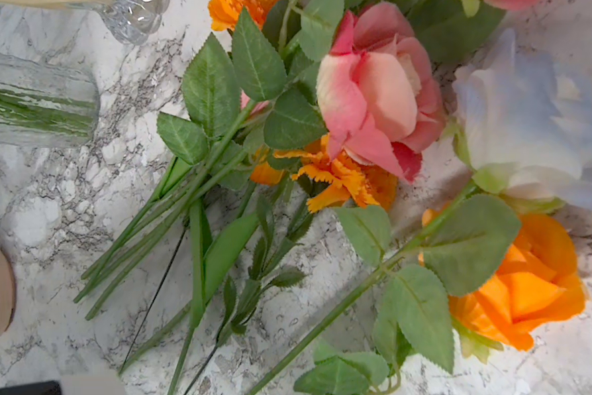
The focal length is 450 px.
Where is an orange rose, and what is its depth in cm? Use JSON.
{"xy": [534, 291], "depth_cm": 18.0}
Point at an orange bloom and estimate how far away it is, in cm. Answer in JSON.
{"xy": [366, 183], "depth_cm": 22.3}
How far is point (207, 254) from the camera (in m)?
0.322
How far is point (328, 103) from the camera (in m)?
0.210
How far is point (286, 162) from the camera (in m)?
0.248
